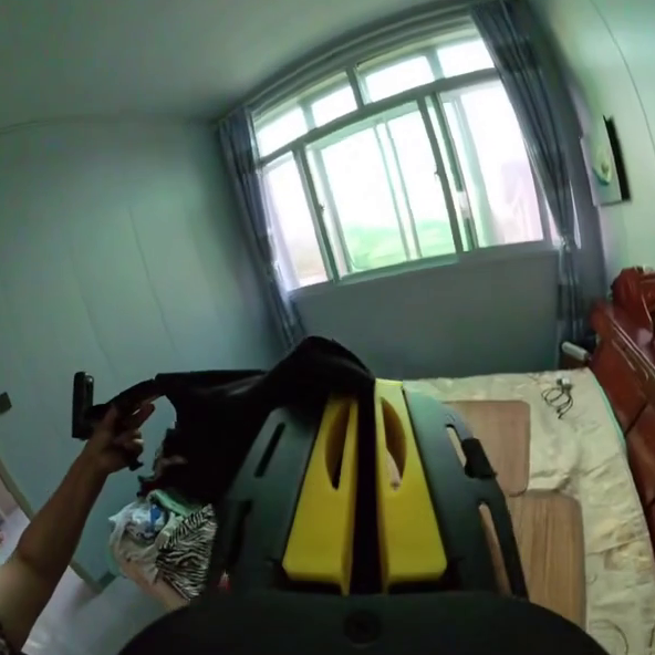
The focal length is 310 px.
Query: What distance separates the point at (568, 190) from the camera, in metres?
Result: Maybe 1.86 metres.
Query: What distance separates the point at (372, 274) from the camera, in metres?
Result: Maybe 3.21 metres.
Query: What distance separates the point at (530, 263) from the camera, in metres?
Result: Maybe 2.28 metres.
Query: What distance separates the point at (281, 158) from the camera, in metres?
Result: Maybe 3.41 metres.
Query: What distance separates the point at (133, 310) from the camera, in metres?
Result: Maybe 2.64 metres.
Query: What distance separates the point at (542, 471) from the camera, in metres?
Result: Maybe 1.04 metres.
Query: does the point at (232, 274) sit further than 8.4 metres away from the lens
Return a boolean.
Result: false
